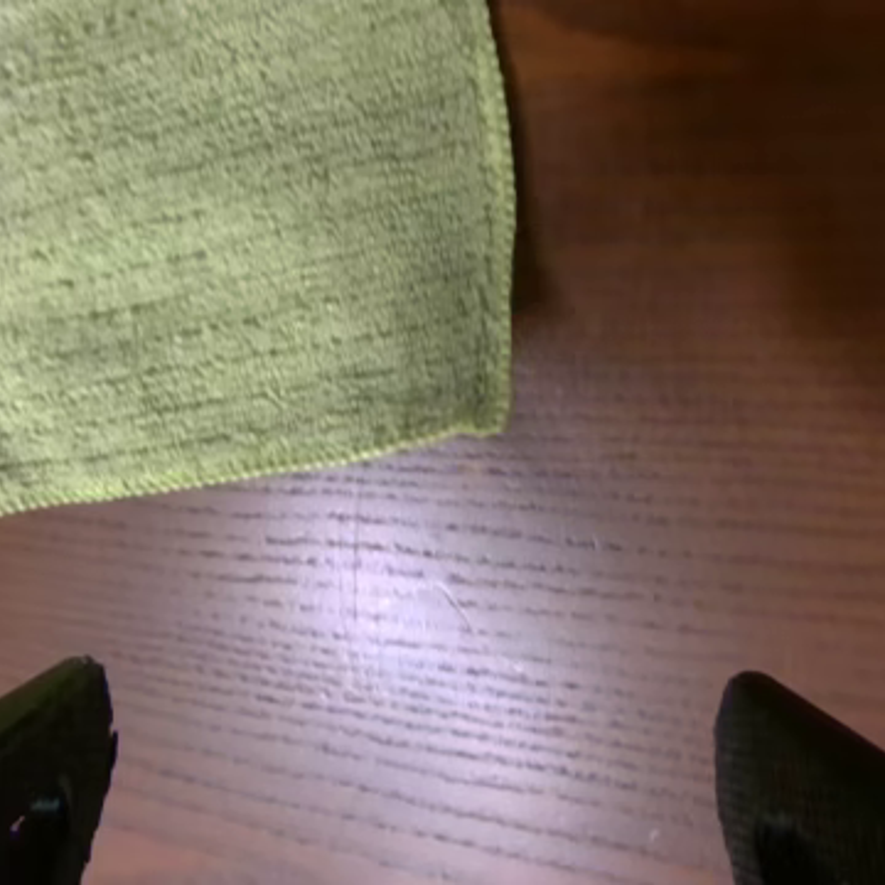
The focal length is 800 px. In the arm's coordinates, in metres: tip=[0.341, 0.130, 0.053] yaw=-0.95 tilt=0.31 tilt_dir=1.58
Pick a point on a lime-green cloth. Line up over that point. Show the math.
Lime-green cloth: pixel (180, 303)
Spot straight below the gripper: (494, 539)
Error right in the image ≈ -0.063 m
Error up in the image ≈ 0.044 m
Image right, in the arm's axes = (cos(yaw), sin(yaw)) = (cos(-0.95), sin(-0.95)) = (0.582, -0.813)
Image up, in the arm's axes = (-sin(yaw), cos(yaw)) = (0.813, 0.582)
Move = error right * image right + error up * image up = -0.063 * (0.582, -0.813) + 0.044 * (0.813, 0.582) = (-0.001, 0.077) m
Target = tip + move = (0.341, 0.130) + (-0.001, 0.077) = (0.340, 0.207) m
Length of the move = sqrt((-0.001)^2 + 0.077^2) = 0.077 m
Lined up before the move (within 0.02 m)? 0.077 >= 0.02, so no
